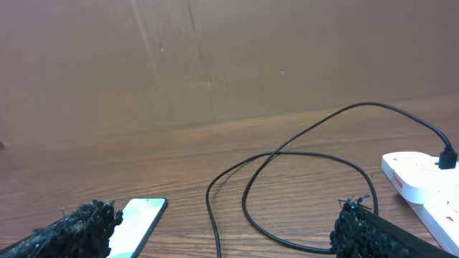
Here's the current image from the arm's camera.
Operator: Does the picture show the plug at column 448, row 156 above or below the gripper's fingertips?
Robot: above
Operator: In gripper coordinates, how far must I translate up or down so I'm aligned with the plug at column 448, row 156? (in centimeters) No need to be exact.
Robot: 6 cm down
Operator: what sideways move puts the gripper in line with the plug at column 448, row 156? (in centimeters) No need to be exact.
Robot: 24 cm right
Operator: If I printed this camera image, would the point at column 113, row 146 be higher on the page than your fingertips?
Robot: yes
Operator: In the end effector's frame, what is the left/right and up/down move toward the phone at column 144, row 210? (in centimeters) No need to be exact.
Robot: 14 cm left, 21 cm down
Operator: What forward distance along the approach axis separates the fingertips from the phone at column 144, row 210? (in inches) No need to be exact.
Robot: about 9 in
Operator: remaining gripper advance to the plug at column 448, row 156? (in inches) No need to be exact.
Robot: about 6 in
